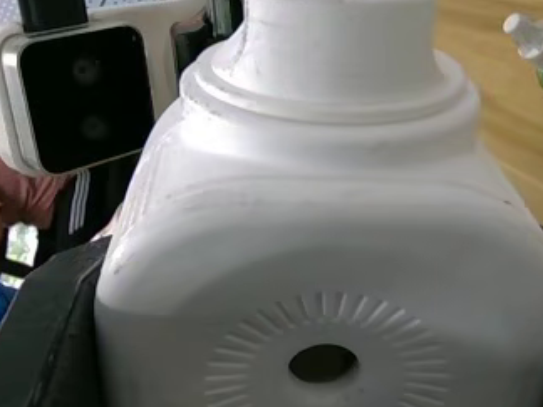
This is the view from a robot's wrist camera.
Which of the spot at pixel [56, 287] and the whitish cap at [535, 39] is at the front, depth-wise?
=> spot at pixel [56, 287]
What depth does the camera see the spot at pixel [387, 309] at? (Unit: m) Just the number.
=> 0.074
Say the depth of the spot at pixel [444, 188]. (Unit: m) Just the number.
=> 0.070
